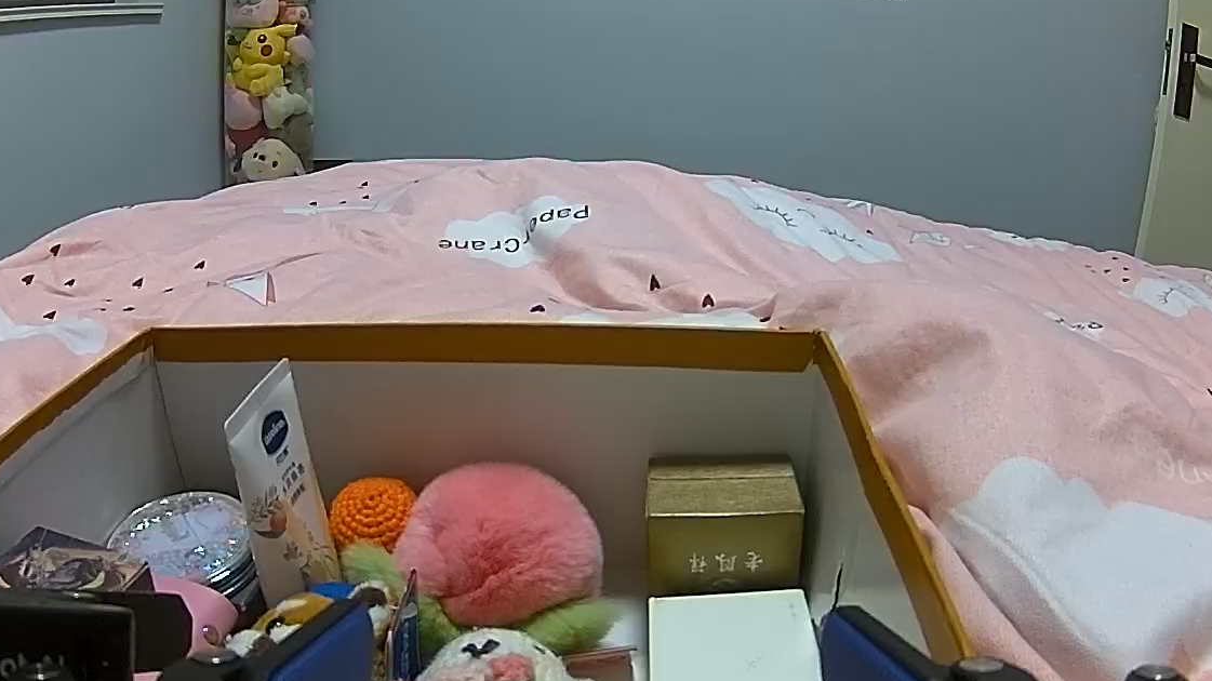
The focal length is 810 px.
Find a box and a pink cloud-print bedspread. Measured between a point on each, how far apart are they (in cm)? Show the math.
Box: pixel (724, 526), depth: about 29.9 cm
Pink cloud-print bedspread: pixel (1140, 463), depth: about 31.2 cm
Difference across the image: about 20.2 cm
Depth difference = 31.2 - 29.9 = 1.3 cm
Distance = sqrt(difference across the image^2 + depth difference^2) = sqrt(20.2^2 + 1.3^2) = 20.2 cm
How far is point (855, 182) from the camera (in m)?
2.030
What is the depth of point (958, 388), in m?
0.356
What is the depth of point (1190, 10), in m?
1.506
